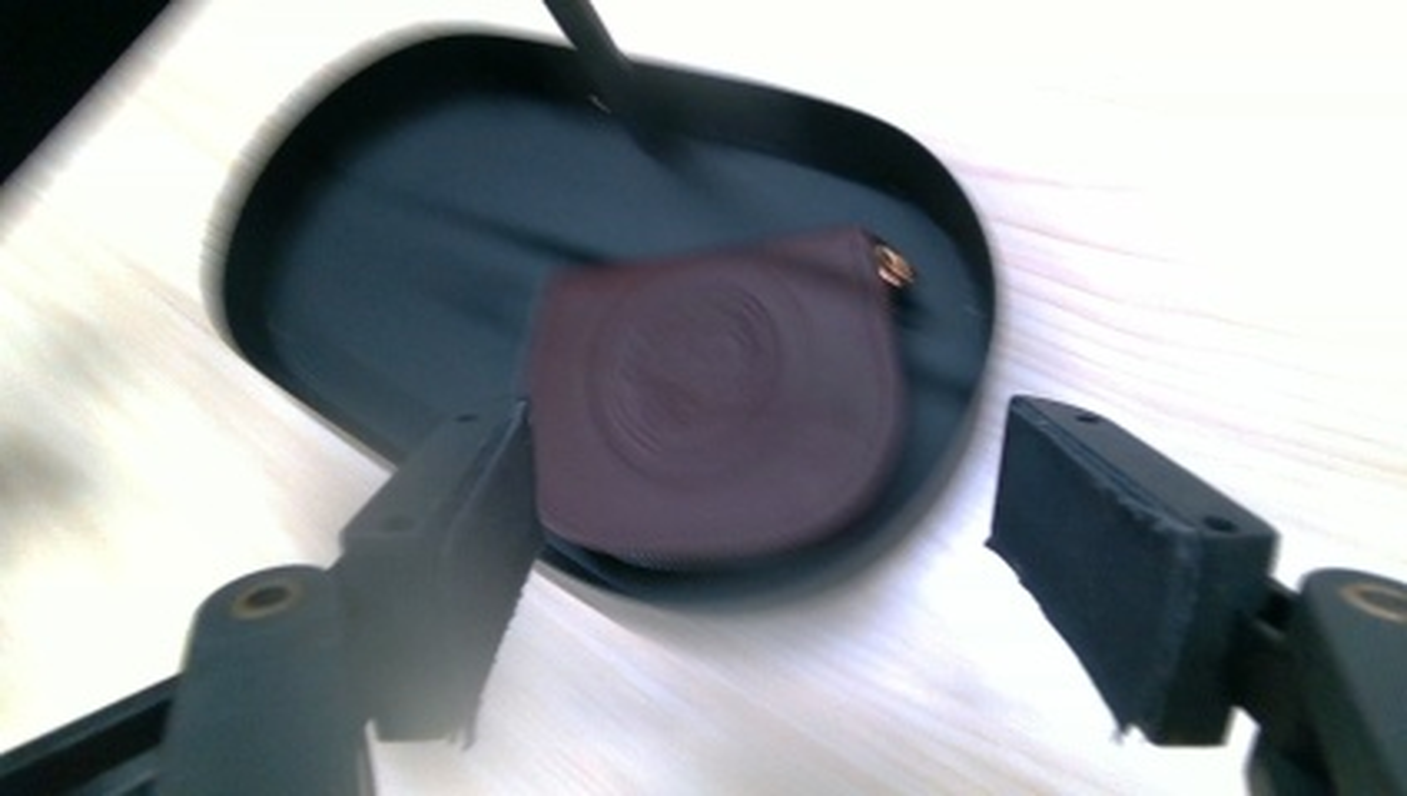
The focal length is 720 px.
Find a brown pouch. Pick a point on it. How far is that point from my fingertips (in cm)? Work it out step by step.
Where the fingertips would meet: pixel (759, 453), depth ≈ 11.2 cm
Brown pouch: pixel (715, 376), depth ≈ 18.9 cm
Forward = object depth - fingertip depth = 18.9 - 11.2 = 7.7 cm
Right of the fingertips ≈ -0.5 cm
Down from the fingertips ≈ -1.4 cm
Straight-line distance = √(forward² + right² + down²) = √(7.7² + (-0.5)² + (-1.4)²) = 7.8 cm
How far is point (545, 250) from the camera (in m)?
0.26
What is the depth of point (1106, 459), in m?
0.08
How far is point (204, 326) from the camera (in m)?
0.31
